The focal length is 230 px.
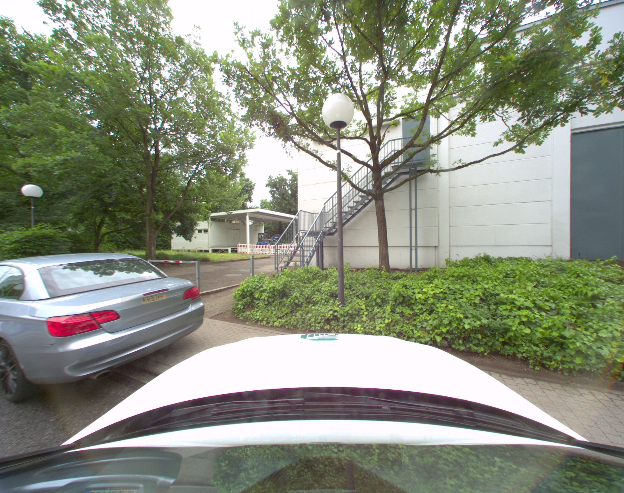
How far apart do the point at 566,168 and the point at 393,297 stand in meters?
8.62

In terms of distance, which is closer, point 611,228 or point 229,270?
point 611,228

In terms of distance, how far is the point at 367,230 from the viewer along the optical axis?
10.4 meters

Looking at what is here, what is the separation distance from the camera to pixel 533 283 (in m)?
3.96

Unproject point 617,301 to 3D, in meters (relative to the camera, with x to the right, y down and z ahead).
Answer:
(3.76, 0.69, 2.91)

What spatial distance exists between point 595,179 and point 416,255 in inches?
232

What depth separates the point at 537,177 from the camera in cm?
806

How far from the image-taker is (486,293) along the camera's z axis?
3456 mm

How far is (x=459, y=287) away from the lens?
11.5ft

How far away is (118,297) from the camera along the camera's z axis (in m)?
2.49

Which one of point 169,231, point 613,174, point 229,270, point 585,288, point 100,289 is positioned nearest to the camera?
point 100,289

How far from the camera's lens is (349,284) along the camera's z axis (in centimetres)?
504

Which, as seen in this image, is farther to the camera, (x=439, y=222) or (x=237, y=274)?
(x=237, y=274)

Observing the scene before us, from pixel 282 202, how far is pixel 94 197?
88.7 ft

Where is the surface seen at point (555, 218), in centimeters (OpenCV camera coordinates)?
(802, -88, 783)

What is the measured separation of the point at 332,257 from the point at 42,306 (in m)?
9.47

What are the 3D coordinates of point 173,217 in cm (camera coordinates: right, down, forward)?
(-906, -175, 1482)

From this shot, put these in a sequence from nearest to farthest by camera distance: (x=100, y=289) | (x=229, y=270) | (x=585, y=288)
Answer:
(x=100, y=289), (x=585, y=288), (x=229, y=270)

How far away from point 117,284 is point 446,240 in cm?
989

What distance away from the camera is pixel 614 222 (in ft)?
24.0

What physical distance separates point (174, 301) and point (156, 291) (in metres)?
0.26

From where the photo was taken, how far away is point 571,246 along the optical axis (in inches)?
305

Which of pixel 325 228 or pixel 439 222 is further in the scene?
pixel 325 228
